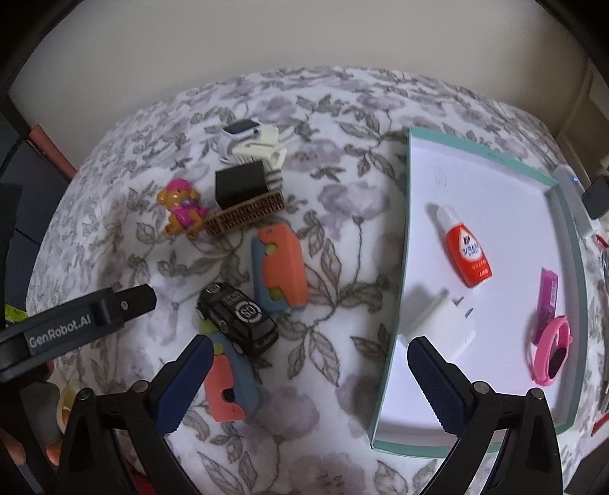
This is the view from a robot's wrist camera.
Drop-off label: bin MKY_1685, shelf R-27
**Report the point-to-point distance between the tray at column 422, row 260 and pixel column 241, row 178. Roughly is fine.**
18 cm

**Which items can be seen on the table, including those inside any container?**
There is a toy car, a small teddy bear figure, orange and blue pieces, a black block-like item, a brown block with writing, some white items, a red and white bottle, a white plug-like item, a purple item and a pink ring-shaped item.

**I'd like the distance from the camera to pixel column 393, row 235. Roughly is fine.**
19 cm

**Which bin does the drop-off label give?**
MKY_1685

**how much farther is pixel column 388, row 179 compared to the tray at column 422, row 260
Roughly is fine.**
4 cm

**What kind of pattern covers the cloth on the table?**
Grey flowers and leaves

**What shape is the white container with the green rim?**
Rectangular

